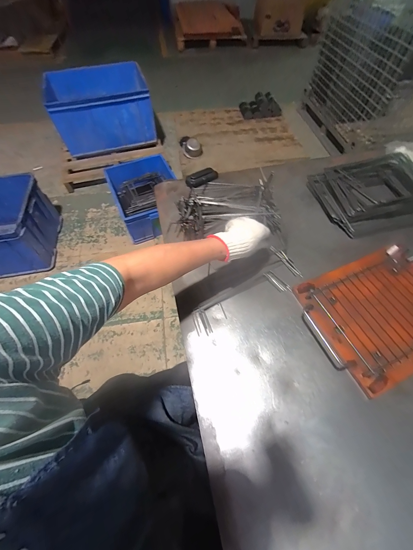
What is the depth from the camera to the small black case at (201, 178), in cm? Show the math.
Edges: (186, 184), (217, 172)
Actual span across the view: about 10.7 cm
Span in the image = sqrt((217 - 186)^2 + (184 - 172)^2) = 33 px
Focal length: about 240 px
Depth = focal length * actual span / span in the image = 240 * 10.7 / 33 = 77.8 cm
